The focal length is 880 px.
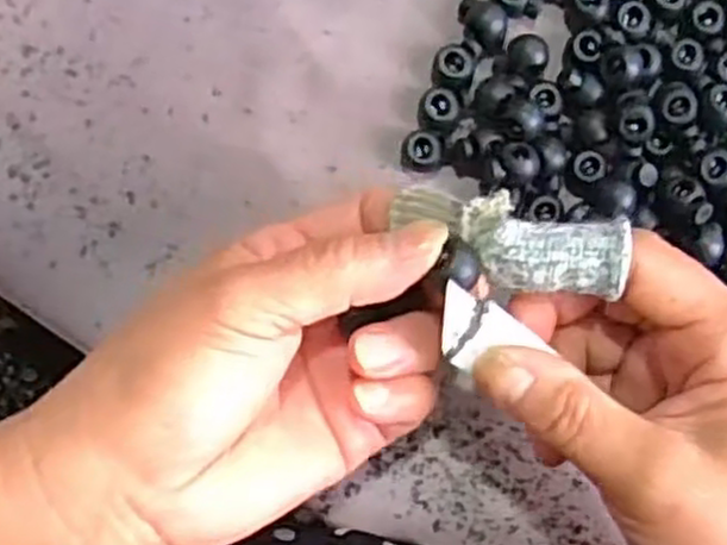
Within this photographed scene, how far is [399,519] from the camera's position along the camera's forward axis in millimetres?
329

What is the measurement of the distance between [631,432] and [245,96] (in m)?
0.198

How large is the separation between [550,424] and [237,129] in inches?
7.00

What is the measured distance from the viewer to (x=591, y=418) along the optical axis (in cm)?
22.9

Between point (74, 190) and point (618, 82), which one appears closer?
point (618, 82)

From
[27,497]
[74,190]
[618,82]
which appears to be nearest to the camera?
[27,497]

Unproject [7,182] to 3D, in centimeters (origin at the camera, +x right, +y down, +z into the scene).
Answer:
(-12.6, -3.1, 35.6)

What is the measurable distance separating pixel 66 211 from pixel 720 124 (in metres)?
0.243

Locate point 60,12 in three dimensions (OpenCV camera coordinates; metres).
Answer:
(-0.107, -0.094, 0.360)

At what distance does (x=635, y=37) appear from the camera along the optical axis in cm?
32.5

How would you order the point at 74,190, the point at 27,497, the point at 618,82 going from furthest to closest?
the point at 74,190 → the point at 618,82 → the point at 27,497

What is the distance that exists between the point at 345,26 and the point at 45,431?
18.4cm

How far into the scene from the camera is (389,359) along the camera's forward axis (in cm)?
24.9

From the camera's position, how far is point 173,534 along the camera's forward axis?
0.248 m

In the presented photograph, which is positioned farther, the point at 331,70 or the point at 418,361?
the point at 331,70

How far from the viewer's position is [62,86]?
358 millimetres

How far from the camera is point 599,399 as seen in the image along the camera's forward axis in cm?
23.2

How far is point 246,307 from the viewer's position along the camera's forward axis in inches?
9.35

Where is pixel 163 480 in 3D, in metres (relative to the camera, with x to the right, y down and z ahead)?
(-0.050, 0.054, 0.239)

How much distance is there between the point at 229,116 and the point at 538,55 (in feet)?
0.385

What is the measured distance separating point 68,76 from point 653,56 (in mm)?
217

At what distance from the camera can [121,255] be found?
352 millimetres

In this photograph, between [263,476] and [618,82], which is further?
[618,82]
